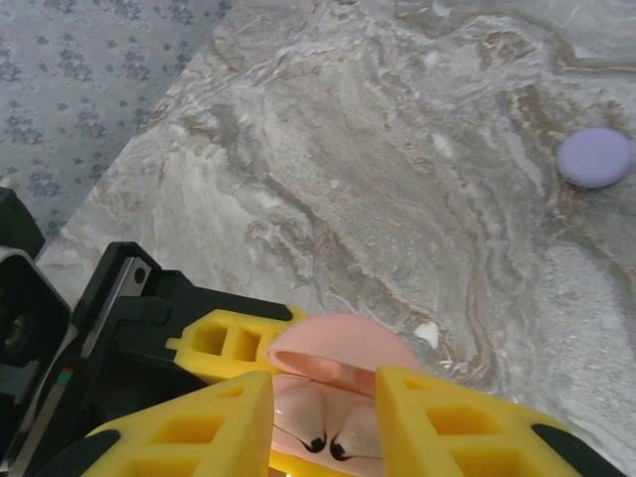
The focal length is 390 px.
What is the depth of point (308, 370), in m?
0.103
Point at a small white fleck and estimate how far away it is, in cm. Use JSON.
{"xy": [426, 333], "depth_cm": 32.2}
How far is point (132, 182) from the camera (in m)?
0.556
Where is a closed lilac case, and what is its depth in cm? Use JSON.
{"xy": [594, 157], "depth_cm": 29.9}
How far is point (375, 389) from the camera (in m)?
0.098
